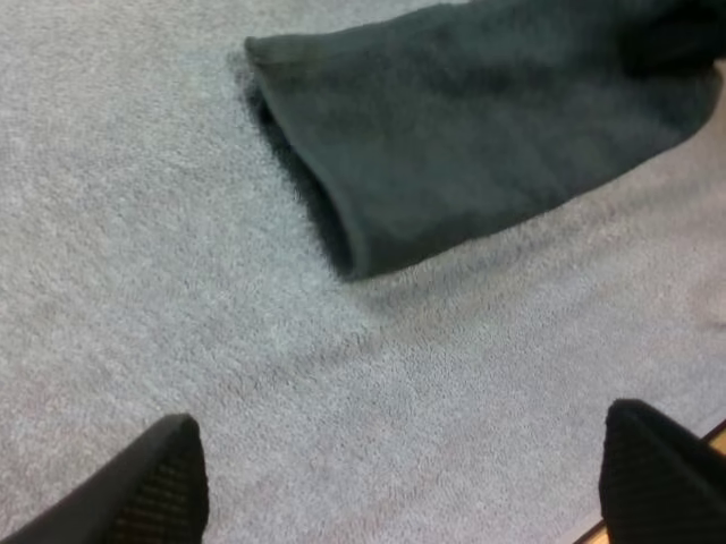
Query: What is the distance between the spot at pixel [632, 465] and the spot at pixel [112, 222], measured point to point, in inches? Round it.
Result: 11 inches
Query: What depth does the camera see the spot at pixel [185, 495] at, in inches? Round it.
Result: 3 inches
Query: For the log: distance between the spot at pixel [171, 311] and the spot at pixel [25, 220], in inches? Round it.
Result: 3 inches
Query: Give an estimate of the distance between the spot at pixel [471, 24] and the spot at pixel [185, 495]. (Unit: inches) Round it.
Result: 16 inches
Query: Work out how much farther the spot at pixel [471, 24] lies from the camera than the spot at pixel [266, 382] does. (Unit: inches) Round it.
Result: 5 inches
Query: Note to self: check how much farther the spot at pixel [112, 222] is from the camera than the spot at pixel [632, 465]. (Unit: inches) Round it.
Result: 9 inches
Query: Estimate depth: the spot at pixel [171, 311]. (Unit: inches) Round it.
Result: 12 inches
